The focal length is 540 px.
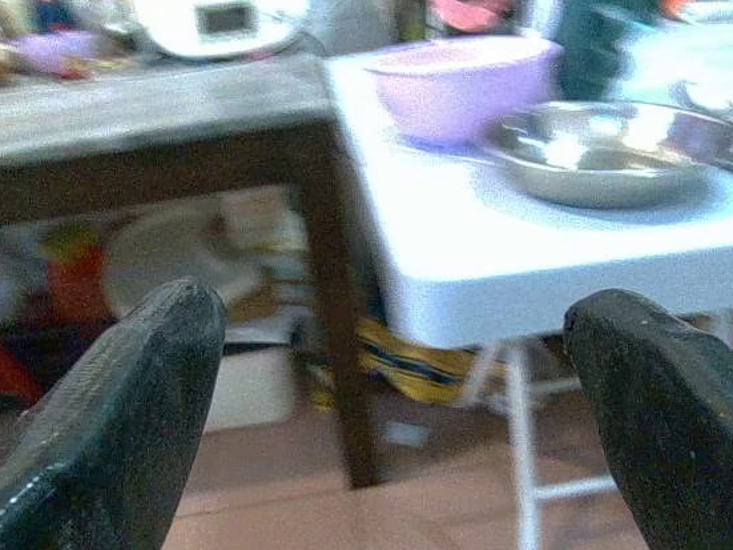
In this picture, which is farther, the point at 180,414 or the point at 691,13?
the point at 691,13

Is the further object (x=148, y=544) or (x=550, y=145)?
(x=550, y=145)

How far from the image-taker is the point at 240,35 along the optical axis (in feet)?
2.88

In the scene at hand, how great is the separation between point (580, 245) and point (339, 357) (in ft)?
1.97

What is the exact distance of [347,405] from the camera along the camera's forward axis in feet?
2.86

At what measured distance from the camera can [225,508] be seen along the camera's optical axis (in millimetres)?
961

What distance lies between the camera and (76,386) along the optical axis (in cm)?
6.4

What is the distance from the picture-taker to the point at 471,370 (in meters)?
0.92

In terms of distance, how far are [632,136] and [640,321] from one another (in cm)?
30.6

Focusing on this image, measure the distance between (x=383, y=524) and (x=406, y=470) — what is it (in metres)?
0.11

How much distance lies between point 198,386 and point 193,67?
2.974ft

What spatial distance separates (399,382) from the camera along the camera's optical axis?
3.311 feet

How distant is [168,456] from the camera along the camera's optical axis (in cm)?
7.5

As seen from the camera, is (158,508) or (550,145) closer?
(158,508)

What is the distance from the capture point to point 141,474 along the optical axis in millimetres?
67

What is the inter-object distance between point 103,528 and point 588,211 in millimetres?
277

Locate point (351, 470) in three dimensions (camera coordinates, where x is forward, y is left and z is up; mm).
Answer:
(954, 27, -346)

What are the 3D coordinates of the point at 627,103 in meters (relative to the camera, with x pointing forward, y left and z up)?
(0.357, -0.171, 0.113)

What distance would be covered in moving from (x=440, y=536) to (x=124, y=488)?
0.93 m

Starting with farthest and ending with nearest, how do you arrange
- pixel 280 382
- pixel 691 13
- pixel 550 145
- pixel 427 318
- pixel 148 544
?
pixel 280 382 > pixel 691 13 > pixel 550 145 > pixel 427 318 > pixel 148 544

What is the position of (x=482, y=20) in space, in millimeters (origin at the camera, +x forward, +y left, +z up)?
(839, -178, 394)

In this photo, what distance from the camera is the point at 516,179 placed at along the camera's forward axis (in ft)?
1.04

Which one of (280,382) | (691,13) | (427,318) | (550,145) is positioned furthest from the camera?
(280,382)
